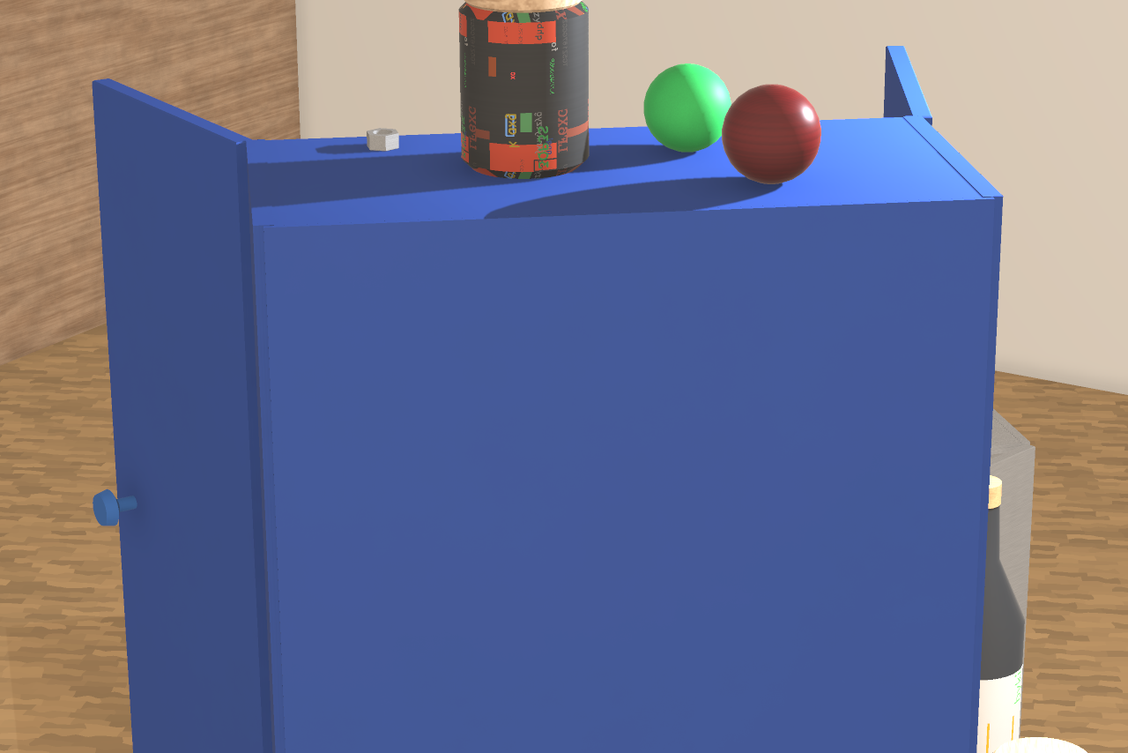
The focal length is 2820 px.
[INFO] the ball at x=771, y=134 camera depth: 1.72 metres
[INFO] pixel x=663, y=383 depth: 1.73 metres
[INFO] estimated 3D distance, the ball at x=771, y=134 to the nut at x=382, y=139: 0.27 metres
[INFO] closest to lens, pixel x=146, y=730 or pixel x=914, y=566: pixel x=914, y=566
